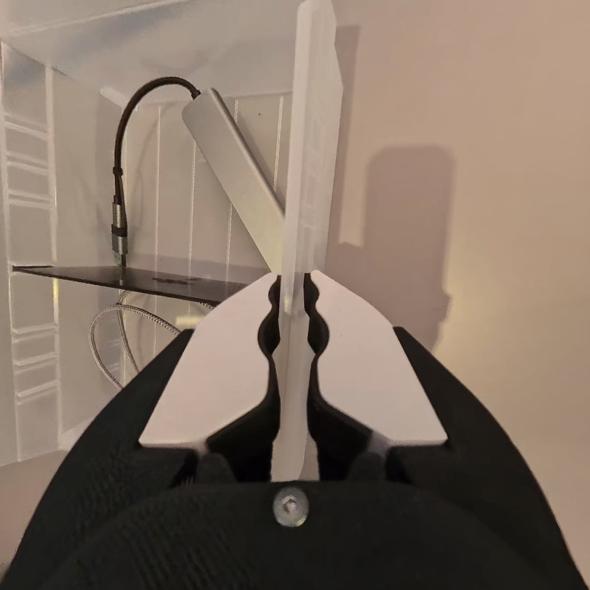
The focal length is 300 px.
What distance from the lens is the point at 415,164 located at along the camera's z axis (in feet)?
0.597

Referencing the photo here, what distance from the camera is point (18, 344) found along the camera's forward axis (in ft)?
0.693

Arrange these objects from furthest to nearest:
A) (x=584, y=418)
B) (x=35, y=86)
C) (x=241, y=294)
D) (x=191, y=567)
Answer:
1. (x=35, y=86)
2. (x=584, y=418)
3. (x=241, y=294)
4. (x=191, y=567)

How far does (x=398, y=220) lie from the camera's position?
0.189m

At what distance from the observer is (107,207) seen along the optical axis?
253mm

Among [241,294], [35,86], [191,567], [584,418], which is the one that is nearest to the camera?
[191,567]

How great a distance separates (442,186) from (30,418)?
0.321 m

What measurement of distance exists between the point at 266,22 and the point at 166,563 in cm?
20.6

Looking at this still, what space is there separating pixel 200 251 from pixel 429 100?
0.599 feet

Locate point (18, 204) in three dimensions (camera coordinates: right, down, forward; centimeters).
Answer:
(-18.3, -6.0, 20.2)

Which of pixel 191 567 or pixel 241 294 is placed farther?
pixel 241 294

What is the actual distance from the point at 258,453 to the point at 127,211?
251 mm

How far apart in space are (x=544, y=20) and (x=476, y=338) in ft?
0.554

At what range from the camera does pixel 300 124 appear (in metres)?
0.114

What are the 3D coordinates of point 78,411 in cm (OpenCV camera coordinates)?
(-18.0, 9.8, 25.3)

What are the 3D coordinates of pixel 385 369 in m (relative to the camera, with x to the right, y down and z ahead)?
(0.024, 0.020, 0.081)

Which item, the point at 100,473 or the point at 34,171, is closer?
the point at 100,473

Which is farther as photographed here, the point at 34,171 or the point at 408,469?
the point at 34,171

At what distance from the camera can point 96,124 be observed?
23.3 centimetres

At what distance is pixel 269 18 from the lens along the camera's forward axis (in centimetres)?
14.9

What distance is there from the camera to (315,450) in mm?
224

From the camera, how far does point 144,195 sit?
25.2cm

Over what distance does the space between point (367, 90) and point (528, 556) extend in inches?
8.52
